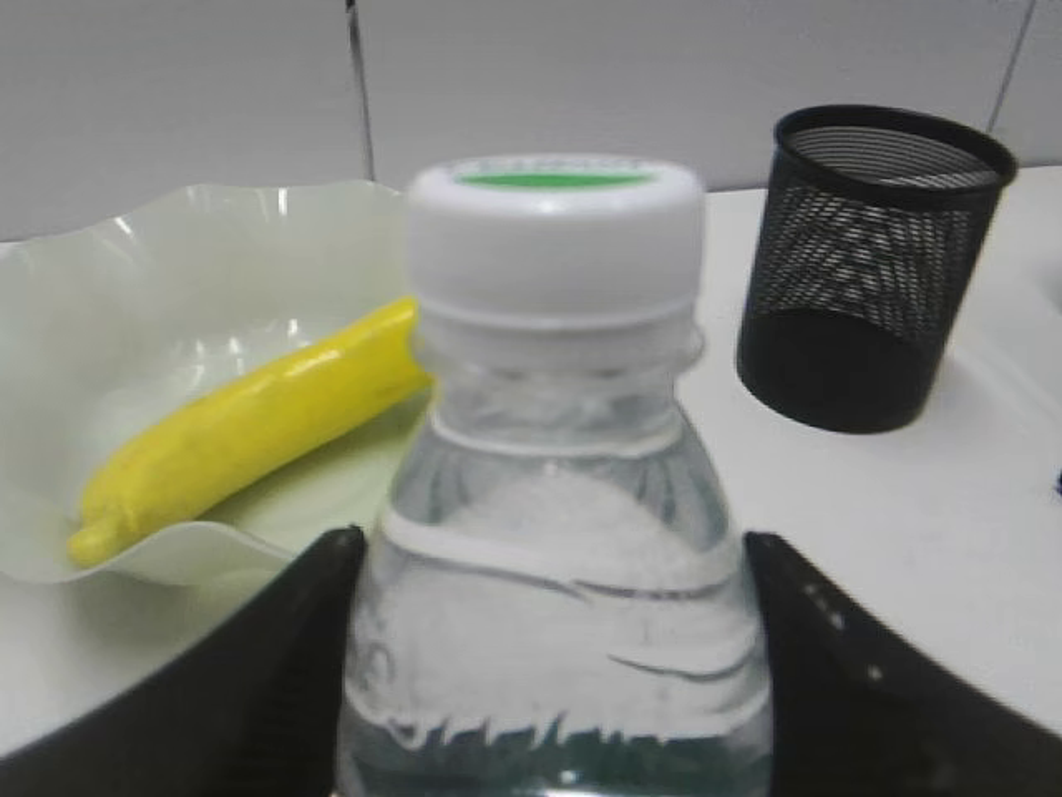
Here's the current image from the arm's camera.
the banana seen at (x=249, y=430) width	3 cm
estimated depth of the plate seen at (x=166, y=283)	34 cm
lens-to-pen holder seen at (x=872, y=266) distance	29 cm
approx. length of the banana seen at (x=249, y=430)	11 cm
